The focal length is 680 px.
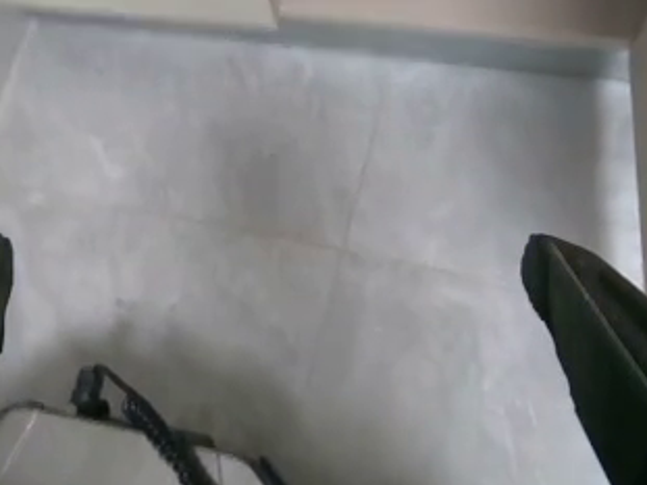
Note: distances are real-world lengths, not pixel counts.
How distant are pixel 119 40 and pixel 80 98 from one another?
0.343 ft

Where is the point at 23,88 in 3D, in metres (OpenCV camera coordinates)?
(-0.446, -0.231, 0.974)

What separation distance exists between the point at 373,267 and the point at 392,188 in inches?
4.07

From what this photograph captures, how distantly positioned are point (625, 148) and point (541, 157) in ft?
0.290

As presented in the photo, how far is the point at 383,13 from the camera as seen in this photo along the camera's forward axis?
2.529 ft

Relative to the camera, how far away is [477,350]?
790mm

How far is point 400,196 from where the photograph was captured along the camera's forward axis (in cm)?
86.1

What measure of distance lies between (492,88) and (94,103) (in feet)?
1.763

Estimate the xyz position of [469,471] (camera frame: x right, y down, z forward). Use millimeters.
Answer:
(153, 245, 751)

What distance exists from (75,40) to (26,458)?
2.168 ft

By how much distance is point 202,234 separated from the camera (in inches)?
34.62

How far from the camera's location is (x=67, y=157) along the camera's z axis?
937mm

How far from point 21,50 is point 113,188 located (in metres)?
0.276

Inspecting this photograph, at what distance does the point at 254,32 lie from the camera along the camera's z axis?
0.946m

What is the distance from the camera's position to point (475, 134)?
87.4 centimetres

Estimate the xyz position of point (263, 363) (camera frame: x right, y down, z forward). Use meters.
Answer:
(-0.074, 0.145, 0.816)

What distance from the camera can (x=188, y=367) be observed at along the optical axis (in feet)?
2.705

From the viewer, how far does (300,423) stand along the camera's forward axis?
0.788 metres
